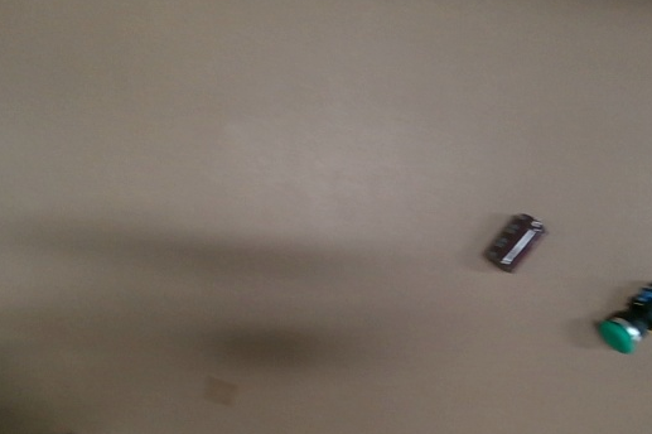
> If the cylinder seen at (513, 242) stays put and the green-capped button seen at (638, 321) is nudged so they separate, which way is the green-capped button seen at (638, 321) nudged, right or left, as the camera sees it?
right
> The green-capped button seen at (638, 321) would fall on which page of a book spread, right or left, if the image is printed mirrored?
left
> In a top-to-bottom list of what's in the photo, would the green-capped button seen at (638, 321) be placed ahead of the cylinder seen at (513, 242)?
no
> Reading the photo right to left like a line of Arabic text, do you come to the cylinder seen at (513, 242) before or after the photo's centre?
before
